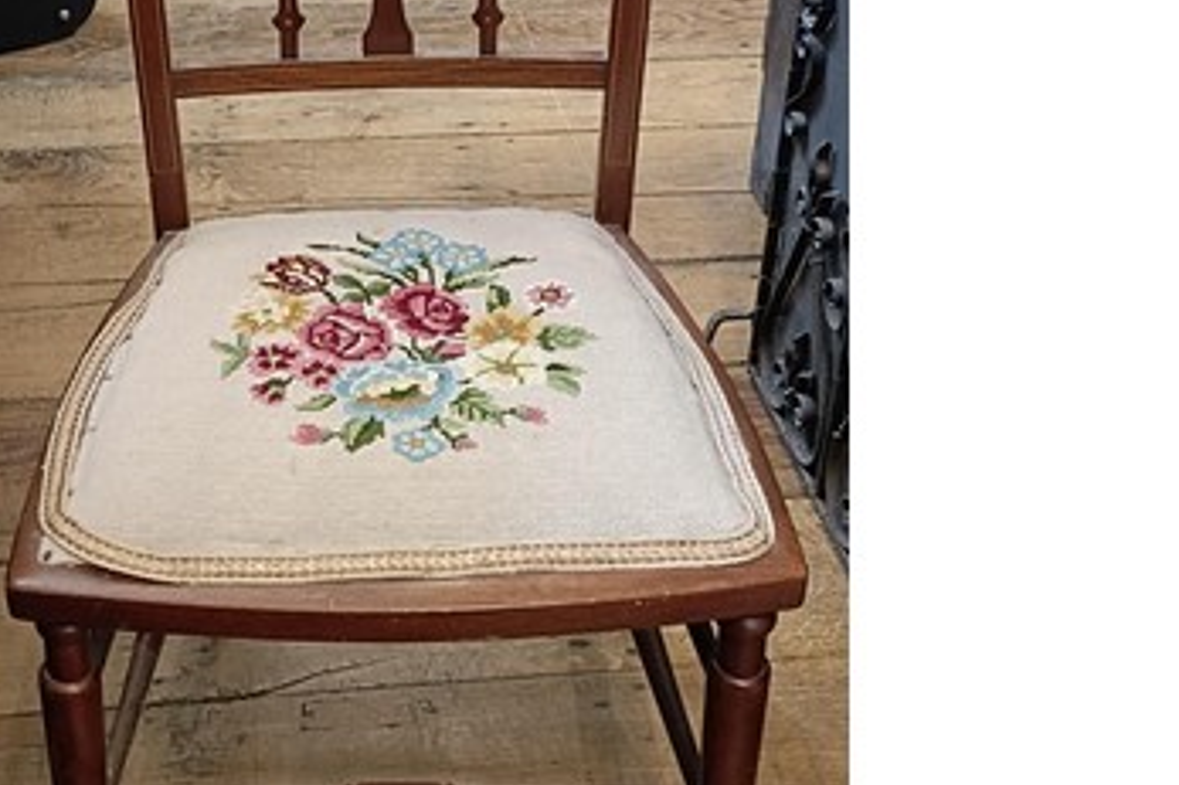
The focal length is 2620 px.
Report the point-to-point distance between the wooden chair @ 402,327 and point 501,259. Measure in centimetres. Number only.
11
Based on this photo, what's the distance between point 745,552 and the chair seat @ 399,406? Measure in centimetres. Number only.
23
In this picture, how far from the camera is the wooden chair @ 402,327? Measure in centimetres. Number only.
164
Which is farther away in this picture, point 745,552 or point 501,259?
point 501,259
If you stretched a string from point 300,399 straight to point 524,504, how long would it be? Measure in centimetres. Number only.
16
